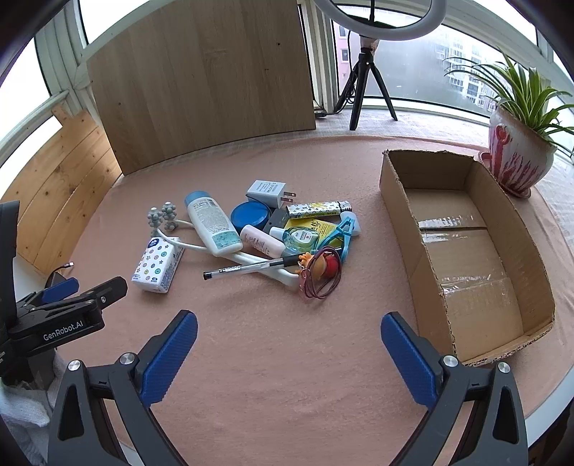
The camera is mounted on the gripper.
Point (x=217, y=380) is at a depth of 0.183 meters.
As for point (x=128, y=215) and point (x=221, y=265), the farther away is point (x=128, y=215).
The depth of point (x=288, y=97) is 0.381 meters.
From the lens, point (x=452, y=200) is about 0.258 meters away.
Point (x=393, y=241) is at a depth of 0.243 meters.
